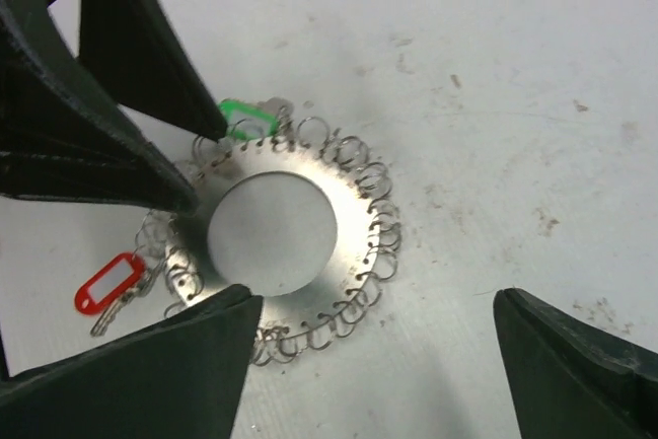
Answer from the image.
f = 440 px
Viewing this image upside down (turned, not mirrored), which side of the red tag near 120,274 is the green tag near 251,122 on, right or left?
=> left
To pan the camera from the green tag near 251,122 toward the red tag near 120,274, which way should it turn, left or right?
=> left
